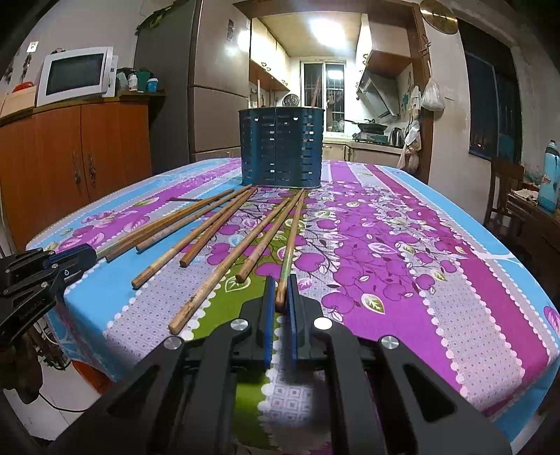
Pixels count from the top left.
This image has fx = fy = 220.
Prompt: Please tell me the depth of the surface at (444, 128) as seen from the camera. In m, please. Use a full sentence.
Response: The distance from the camera to the surface at (444, 128) comes out to 1.065 m.

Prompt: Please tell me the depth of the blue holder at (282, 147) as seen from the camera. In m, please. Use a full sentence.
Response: The distance from the camera to the blue holder at (282, 147) comes out to 0.337 m.

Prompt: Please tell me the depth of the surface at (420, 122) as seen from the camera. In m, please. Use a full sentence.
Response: The distance from the camera to the surface at (420, 122) comes out to 1.177 m.

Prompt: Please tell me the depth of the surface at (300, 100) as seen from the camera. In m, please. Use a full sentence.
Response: The distance from the camera to the surface at (300, 100) comes out to 3.202 m.

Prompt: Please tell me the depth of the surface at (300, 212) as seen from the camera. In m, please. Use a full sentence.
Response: The distance from the camera to the surface at (300, 212) comes out to 0.261 m.

